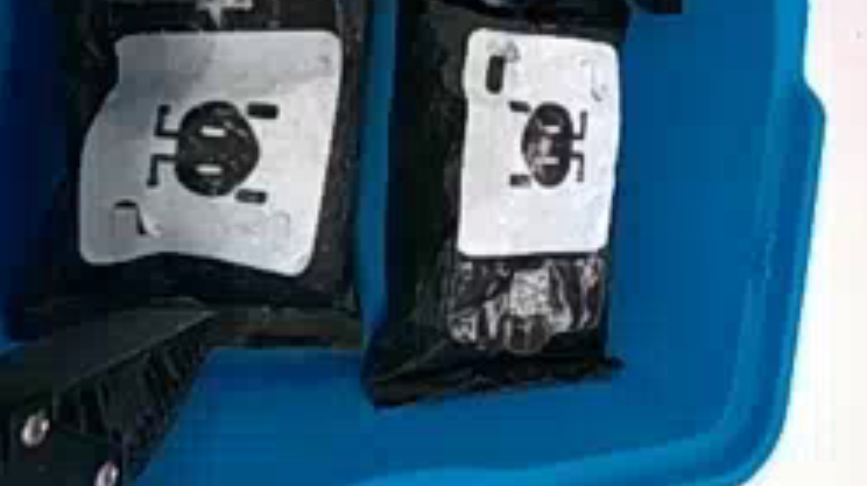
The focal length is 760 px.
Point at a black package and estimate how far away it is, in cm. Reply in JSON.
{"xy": [505, 110], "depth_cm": 21.2}
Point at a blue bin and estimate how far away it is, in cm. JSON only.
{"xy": [291, 473], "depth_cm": 18.1}
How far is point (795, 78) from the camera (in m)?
0.227
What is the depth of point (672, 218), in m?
0.248
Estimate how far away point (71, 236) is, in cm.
17.7
